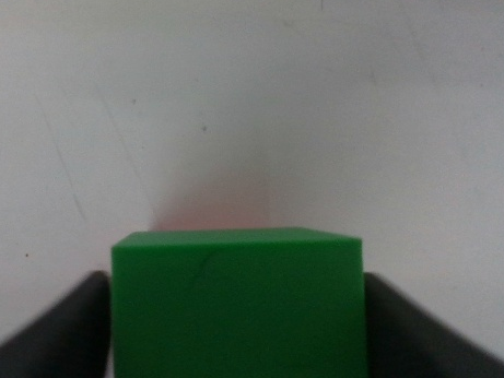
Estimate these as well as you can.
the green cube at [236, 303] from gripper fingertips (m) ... 0.017
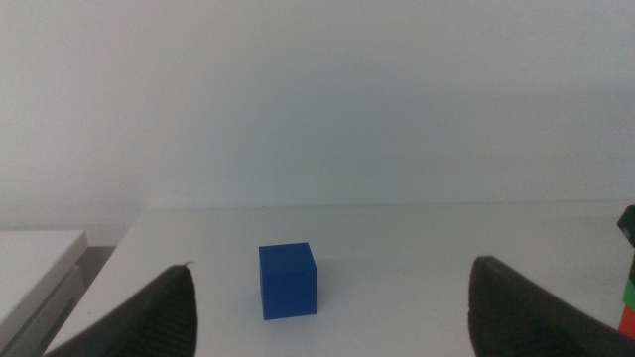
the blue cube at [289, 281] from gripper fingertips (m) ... 0.298
